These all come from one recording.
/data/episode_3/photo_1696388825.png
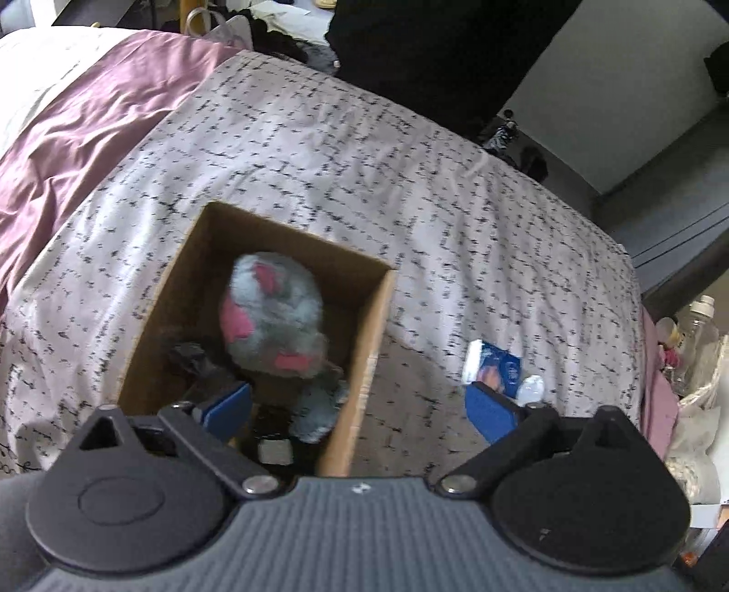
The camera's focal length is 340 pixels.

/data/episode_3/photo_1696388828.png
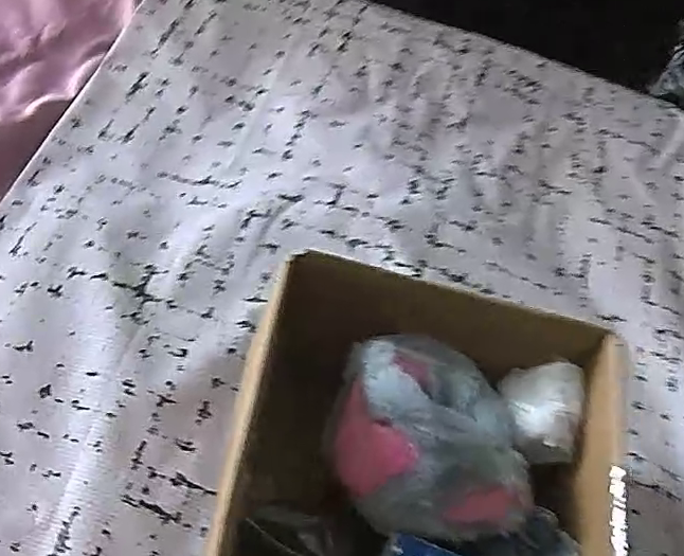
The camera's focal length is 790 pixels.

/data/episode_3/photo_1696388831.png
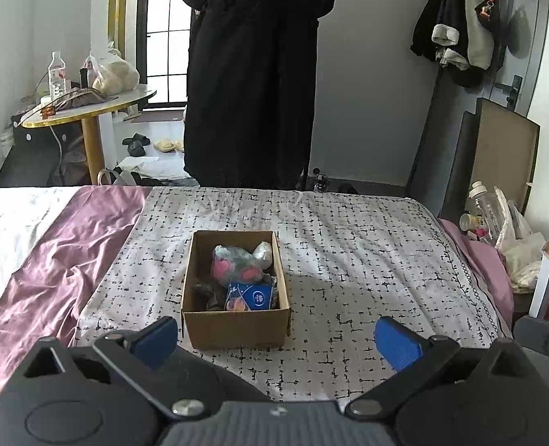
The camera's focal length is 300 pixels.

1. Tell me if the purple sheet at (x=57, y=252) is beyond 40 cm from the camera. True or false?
true
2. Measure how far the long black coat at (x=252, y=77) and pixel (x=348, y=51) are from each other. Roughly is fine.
85 cm
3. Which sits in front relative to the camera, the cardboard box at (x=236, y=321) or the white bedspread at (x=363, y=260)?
the cardboard box
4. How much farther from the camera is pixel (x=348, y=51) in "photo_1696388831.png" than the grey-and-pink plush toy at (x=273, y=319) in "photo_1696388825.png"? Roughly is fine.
125 cm
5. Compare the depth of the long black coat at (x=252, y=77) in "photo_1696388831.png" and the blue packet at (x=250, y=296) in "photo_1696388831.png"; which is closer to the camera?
the blue packet
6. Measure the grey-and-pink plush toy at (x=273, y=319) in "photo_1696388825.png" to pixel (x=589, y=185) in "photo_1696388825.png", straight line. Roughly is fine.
174 cm
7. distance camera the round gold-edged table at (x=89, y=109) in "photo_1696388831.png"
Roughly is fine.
80 cm
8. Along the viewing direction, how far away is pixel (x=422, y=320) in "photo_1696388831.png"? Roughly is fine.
53 cm
